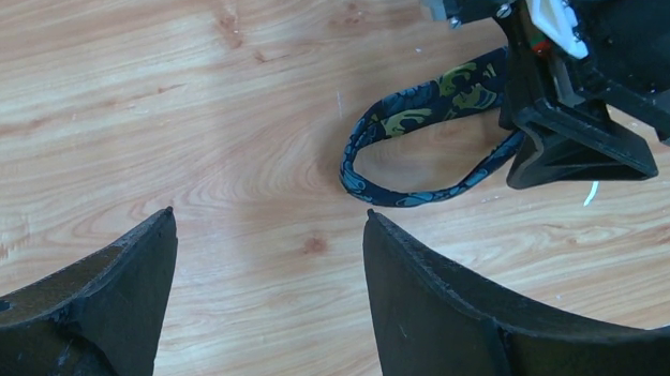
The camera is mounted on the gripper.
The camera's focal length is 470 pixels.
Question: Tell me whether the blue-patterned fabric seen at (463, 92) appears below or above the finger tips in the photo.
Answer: Above

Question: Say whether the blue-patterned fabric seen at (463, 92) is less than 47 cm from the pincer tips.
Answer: Yes

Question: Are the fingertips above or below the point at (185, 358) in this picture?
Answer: Above

